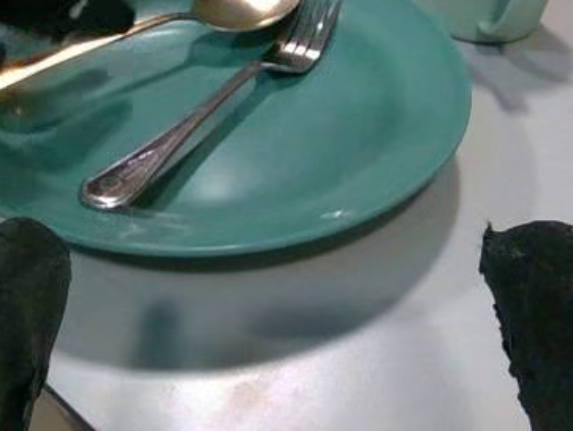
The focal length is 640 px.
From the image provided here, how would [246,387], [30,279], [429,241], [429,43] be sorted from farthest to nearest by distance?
[429,43], [429,241], [246,387], [30,279]

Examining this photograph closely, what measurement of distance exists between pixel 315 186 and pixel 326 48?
0.316 ft

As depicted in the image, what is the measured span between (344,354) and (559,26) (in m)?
0.257

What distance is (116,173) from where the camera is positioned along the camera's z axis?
0.736 feet

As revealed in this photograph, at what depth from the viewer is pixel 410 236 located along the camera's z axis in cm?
24.3

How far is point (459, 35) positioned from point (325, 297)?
19.2cm

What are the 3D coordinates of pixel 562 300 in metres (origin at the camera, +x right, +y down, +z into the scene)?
(0.034, 0.010, 0.082)

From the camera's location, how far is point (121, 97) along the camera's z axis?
28.2 cm

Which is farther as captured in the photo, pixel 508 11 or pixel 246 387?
pixel 508 11

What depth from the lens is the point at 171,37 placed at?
1.039ft

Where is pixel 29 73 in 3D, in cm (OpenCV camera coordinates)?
(-10.7, -5.9, 25.8)

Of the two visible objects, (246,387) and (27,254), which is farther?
(246,387)

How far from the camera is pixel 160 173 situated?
0.238 m

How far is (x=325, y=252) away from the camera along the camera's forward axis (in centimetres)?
23.4

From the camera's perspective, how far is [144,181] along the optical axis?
0.741 ft

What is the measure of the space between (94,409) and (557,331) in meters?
0.146

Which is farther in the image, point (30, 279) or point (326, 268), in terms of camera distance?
point (326, 268)

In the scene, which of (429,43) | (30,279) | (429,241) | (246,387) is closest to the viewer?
(30,279)

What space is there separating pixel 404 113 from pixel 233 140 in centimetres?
7.3

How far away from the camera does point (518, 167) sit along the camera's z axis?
0.279 metres

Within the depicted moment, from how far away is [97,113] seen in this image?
0.272 metres

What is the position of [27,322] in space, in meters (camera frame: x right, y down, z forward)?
(-0.034, 0.014, 0.082)

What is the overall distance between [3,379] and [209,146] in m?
0.190
